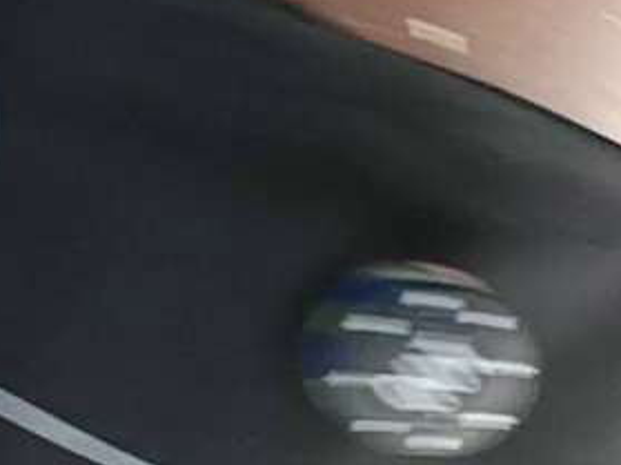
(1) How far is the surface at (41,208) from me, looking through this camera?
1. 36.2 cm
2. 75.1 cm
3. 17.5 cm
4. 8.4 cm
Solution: 3. 17.5 cm
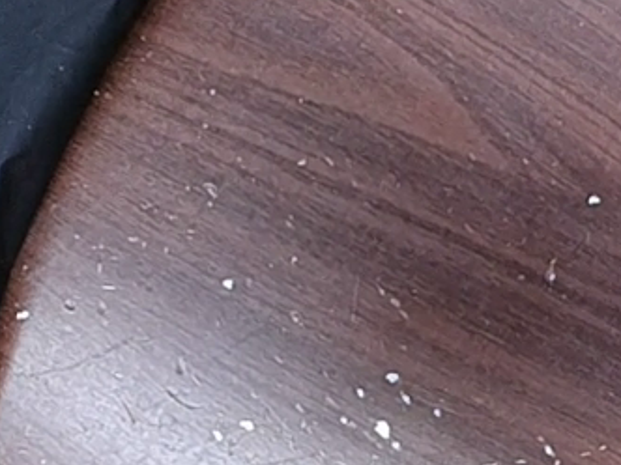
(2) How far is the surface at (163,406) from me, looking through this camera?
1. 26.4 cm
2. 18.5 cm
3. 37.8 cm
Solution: 2. 18.5 cm
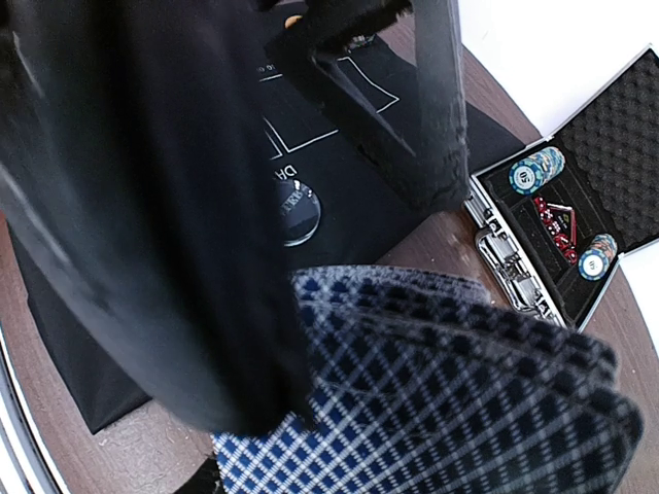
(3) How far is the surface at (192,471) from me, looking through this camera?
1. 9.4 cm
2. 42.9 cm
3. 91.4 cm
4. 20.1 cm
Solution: 4. 20.1 cm
